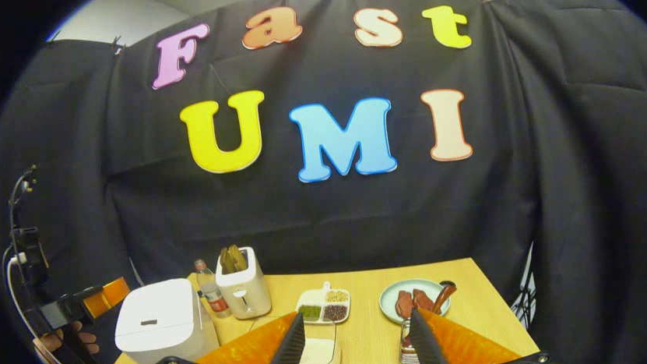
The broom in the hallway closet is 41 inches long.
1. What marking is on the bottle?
A red label
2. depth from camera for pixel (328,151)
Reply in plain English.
I'd say 84.7cm.
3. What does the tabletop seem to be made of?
Light wood
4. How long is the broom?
The broom is 41 inches long.
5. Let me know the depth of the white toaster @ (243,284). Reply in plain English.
Around 57.5cm.
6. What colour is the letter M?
Blue
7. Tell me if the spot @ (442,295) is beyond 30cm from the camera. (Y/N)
Y
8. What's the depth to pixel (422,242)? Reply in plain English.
It's about 86.2cm away.
